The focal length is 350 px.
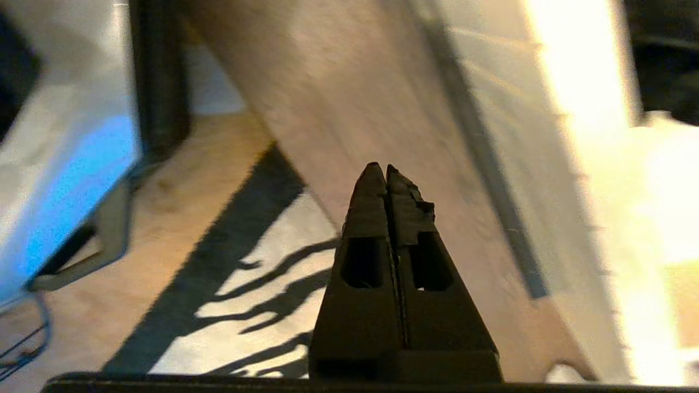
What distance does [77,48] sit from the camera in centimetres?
26.5

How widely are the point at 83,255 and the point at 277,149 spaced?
0.284 metres

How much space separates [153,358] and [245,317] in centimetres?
28.1

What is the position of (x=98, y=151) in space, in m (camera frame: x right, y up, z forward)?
(-0.230, 0.043, 0.317)

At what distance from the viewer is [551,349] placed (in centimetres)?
72.0

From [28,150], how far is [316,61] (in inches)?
13.23

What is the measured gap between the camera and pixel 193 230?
633 millimetres

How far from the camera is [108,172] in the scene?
0.332m

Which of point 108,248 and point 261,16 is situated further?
point 261,16

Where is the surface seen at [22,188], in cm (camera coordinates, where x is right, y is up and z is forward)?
(-31.1, 1.0, 33.0)

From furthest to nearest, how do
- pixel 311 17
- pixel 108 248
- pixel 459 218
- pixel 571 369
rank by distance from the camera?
pixel 571 369
pixel 459 218
pixel 311 17
pixel 108 248

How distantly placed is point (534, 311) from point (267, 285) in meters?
0.520

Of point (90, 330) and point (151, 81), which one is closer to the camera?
point (151, 81)

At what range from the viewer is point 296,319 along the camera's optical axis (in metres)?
0.716

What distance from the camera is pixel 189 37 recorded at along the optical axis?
48.6cm

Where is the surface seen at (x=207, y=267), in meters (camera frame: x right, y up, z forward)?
(-0.274, -0.133, 0.671)

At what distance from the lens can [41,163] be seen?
0.317 meters

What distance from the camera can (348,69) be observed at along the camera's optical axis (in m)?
0.495

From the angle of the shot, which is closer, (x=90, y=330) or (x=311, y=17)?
(x=311, y=17)

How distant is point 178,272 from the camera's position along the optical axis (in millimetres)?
682

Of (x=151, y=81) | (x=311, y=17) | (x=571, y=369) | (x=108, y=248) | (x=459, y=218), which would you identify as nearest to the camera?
(x=151, y=81)

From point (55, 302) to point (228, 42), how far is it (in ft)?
2.221
